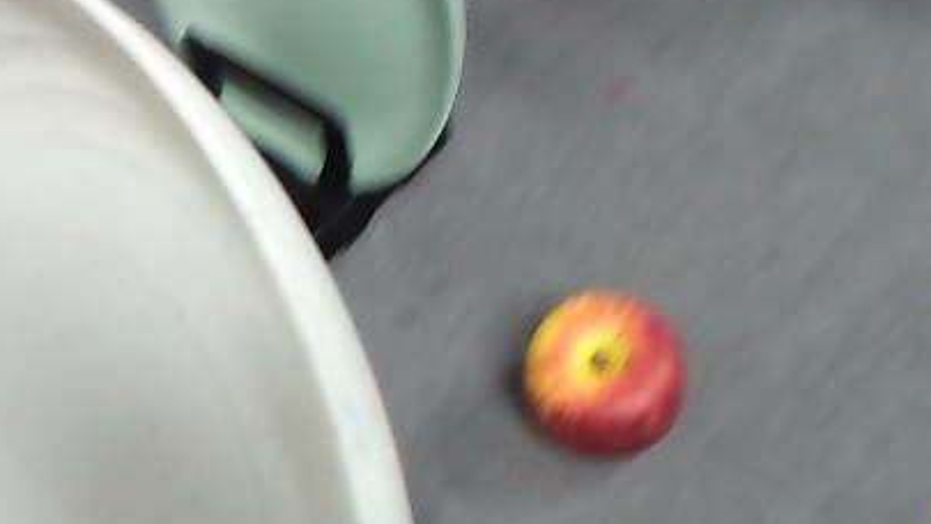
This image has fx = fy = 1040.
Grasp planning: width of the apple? ~7.3 cm
